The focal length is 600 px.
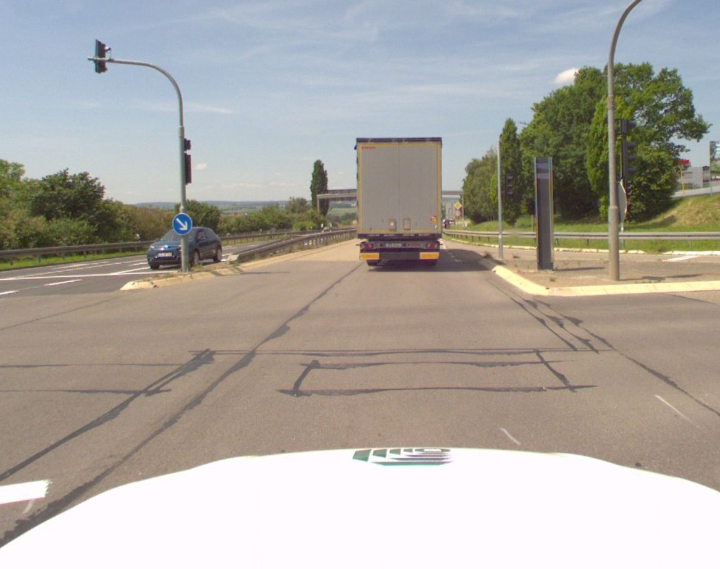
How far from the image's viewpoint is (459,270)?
1832 centimetres

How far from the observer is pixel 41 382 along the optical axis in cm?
621

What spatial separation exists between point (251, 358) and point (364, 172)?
1117 cm

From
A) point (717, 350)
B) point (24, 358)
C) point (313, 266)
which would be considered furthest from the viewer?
point (313, 266)

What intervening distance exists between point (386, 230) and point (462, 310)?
7547mm

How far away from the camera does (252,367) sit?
6.59m

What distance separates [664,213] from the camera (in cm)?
3694

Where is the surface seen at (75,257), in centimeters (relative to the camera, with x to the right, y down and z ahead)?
(-1610, -165, 3516)

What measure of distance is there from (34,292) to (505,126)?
44748mm

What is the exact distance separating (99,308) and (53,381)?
5.50 meters

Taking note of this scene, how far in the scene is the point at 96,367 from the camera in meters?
6.68

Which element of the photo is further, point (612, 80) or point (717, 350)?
point (612, 80)

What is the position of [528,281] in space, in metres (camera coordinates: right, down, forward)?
(3.78, -0.09, 13.17)

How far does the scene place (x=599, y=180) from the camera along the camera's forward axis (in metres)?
33.1

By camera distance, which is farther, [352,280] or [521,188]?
[521,188]

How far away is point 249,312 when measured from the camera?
10.4m

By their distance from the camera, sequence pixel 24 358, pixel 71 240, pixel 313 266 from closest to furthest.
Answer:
pixel 24 358
pixel 313 266
pixel 71 240

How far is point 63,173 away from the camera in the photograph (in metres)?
39.2

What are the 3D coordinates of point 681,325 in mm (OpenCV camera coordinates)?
(4588, 565, 8375)

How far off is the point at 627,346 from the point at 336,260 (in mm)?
17576

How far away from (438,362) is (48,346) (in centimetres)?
503

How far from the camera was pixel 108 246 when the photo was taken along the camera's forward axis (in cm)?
3620

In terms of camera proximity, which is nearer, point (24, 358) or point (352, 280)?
point (24, 358)
